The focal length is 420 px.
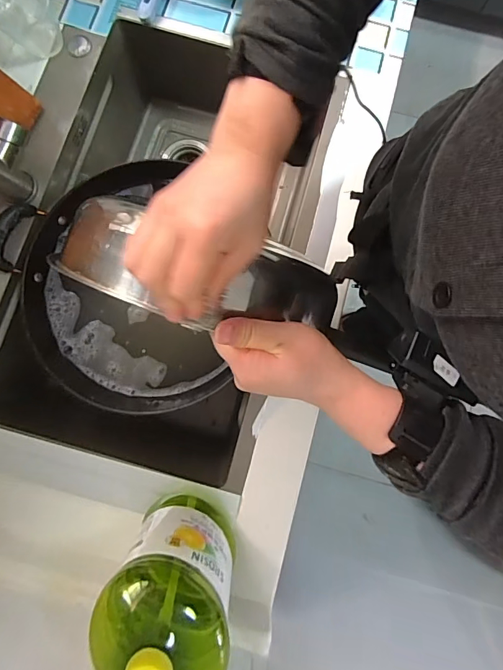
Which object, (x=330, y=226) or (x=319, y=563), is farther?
(x=319, y=563)

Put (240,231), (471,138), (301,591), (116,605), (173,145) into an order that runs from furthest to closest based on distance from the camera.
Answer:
(173,145), (301,591), (116,605), (240,231), (471,138)

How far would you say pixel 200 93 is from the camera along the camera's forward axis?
0.709 meters

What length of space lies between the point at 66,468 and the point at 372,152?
1.914ft

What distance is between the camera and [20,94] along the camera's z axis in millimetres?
518

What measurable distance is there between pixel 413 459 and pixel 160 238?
0.228 metres

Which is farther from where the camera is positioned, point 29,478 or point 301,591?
point 301,591

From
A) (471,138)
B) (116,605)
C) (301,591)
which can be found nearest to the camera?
(471,138)

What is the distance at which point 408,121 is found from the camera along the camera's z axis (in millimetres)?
1200

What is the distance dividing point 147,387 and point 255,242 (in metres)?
0.393

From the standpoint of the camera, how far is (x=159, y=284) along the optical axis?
0.248 meters

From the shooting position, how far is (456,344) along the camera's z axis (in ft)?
0.759

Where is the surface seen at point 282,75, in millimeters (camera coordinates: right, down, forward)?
(19, -160, 225)

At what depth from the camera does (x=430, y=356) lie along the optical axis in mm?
317

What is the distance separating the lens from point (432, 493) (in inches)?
12.18

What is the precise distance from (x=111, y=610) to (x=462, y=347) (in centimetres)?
36.2

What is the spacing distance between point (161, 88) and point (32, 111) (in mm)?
258

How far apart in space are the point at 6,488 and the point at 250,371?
441mm

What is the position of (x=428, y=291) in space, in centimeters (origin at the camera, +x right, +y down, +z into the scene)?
(10.4, -2.8, 23.9)

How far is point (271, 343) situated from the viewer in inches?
11.58

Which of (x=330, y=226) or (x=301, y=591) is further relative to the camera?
(x=301, y=591)

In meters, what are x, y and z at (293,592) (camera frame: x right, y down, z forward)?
(0.060, 0.329, 0.647)

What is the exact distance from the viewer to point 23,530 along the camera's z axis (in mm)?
577
